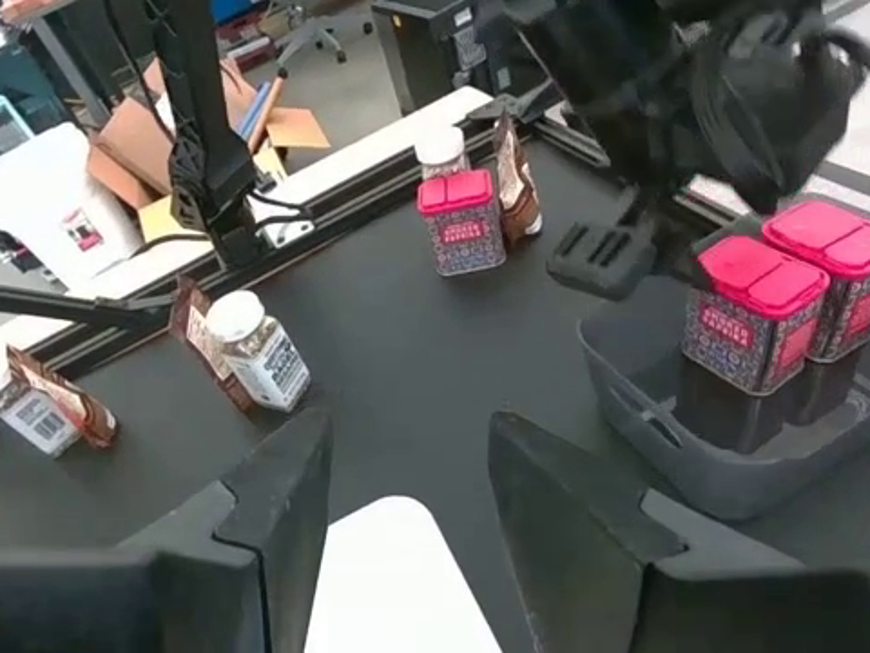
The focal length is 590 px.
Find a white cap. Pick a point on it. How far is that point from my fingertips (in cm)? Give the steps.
Where the fingertips would meet: at (417, 429), depth ~ 10.9 cm
White cap: at (238, 309), depth ~ 46.1 cm
Ahead = object depth - fingertip depth = 46.1 - 10.9 = 35.2 cm
Right of the fingertips ~ -10.6 cm
Down from the fingertips ~ -3.4 cm
Straight-line distance = sqrt(ahead**2 + right**2 + down**2) = sqrt(35.2**2 + (-10.6)**2 + (-3.4)**2) = 36.9 cm
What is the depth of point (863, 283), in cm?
34.3
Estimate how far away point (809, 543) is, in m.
0.324
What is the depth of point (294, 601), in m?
0.074
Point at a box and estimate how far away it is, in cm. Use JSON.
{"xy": [847, 243], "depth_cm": 34.7}
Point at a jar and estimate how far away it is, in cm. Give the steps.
Pixel: (261, 356)
Edges: (233, 369), (286, 334)
Size in the image = sqrt((286 - 233)**2 + (369 - 334)**2) = 64 px
True size ~ 5.1 cm
Depth = focal length * true size / size in the image = 590 * 5.1 / 64 = 47.0 cm
